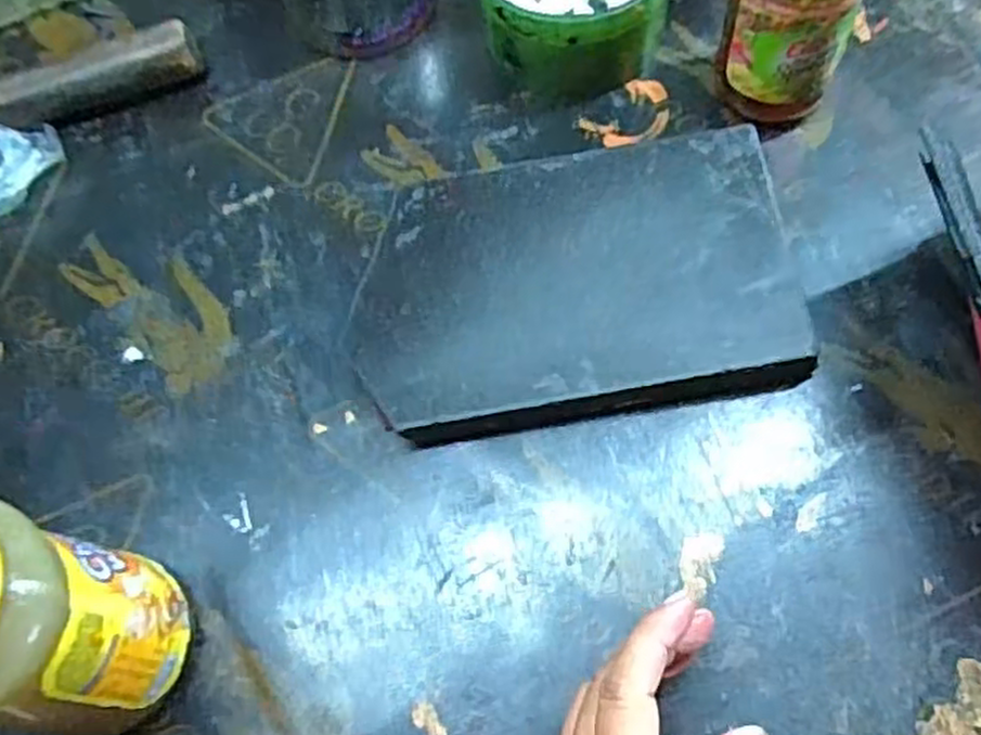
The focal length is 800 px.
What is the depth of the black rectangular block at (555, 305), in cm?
39.0
